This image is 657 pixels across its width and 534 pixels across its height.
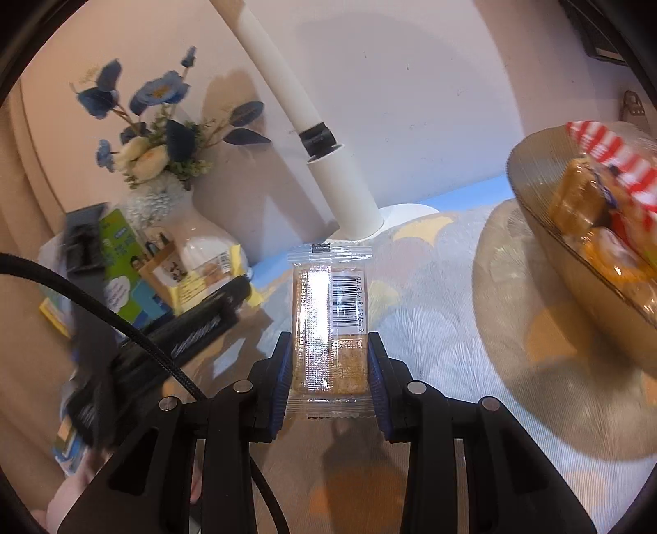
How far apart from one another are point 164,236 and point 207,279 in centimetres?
28.8

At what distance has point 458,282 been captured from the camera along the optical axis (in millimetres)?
157

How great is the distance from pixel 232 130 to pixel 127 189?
0.294 metres

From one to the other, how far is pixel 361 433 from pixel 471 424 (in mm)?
77

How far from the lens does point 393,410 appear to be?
70 mm

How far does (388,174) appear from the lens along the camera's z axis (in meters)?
0.298

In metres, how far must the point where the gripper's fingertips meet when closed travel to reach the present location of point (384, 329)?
0.051

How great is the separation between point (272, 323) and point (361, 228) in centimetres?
13.7

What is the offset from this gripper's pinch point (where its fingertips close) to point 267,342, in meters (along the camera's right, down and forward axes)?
(-0.055, 0.026, 0.094)

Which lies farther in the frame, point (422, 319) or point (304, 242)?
point (304, 242)

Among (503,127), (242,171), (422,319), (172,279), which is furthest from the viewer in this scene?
(172,279)

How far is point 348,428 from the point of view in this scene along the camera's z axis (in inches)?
5.02

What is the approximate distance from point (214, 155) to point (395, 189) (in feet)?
0.842

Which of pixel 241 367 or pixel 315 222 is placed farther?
pixel 315 222

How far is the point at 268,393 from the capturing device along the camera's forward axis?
77 mm

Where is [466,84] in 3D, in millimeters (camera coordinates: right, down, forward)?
(167, -226, 199)

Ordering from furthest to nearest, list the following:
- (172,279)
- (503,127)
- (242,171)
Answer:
(172,279) → (242,171) → (503,127)

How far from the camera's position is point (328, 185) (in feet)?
0.799

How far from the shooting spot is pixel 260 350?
220mm

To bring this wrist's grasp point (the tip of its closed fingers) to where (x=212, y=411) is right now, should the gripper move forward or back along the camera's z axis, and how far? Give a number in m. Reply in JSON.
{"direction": "back", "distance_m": 0.065}

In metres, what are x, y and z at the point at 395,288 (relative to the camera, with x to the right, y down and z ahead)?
(0.051, 0.009, 0.178)

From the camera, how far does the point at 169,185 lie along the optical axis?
0.253 metres

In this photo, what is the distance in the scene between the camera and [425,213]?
24.6 cm

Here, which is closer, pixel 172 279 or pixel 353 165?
pixel 353 165

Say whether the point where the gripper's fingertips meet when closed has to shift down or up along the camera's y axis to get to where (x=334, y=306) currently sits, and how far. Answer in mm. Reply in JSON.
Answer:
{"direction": "up", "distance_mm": 20}

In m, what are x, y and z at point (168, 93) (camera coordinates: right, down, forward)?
(-0.168, -0.195, 0.176)

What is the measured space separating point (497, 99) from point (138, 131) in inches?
18.68
